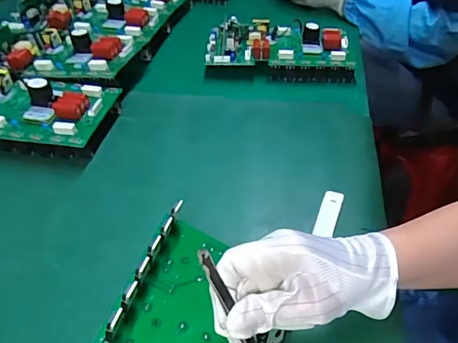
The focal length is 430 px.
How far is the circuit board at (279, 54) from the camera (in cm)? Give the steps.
Edges: (204, 55), (353, 62)
True size ≈ 23.5 cm
Size in pixels = √((353 - 204)² + (62 - 55)²) = 149 px
Depth = focal length · true size / size in pixels = 430 · 23.5 / 149 = 67.8 cm
